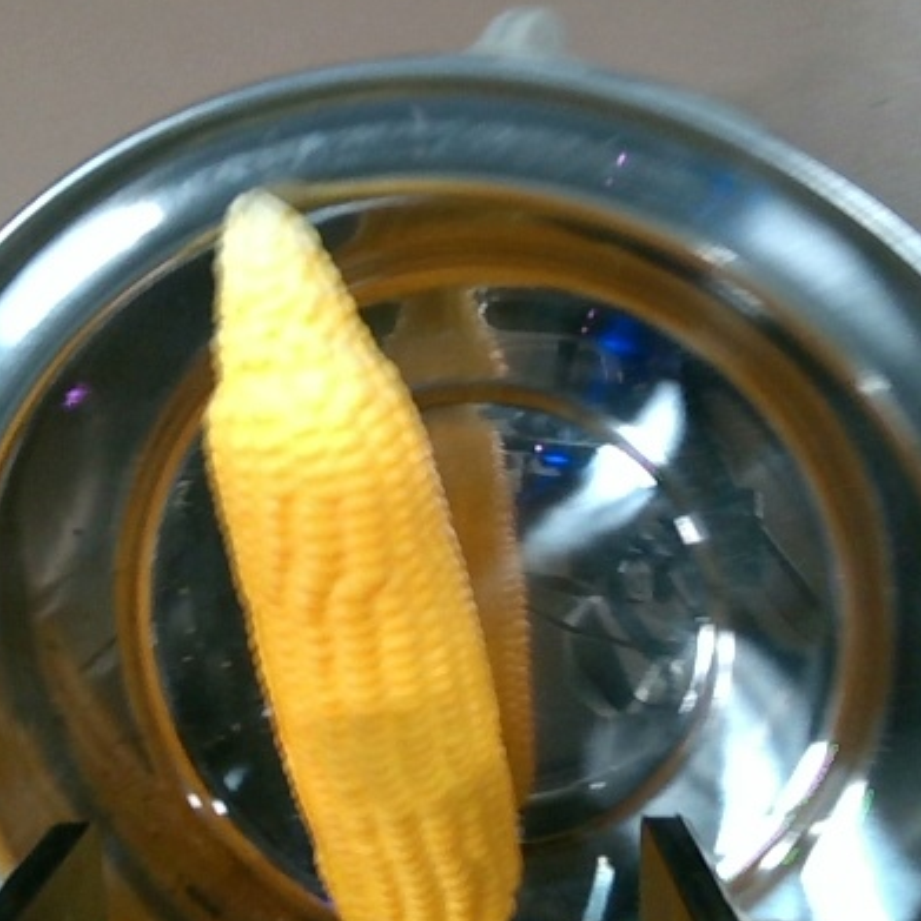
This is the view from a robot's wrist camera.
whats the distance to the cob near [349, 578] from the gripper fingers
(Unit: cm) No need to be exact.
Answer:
5 centimeters
